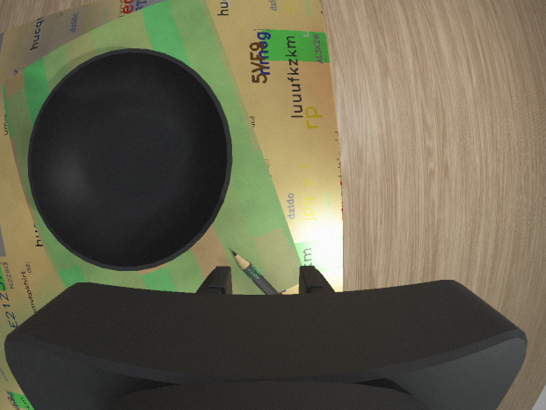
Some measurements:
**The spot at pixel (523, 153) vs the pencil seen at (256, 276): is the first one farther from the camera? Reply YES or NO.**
YES

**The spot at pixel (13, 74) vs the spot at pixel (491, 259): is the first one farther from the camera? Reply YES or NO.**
NO

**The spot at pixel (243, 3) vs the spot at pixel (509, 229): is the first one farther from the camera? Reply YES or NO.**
NO

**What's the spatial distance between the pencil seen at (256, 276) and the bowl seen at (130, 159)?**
about 13.0 centimetres

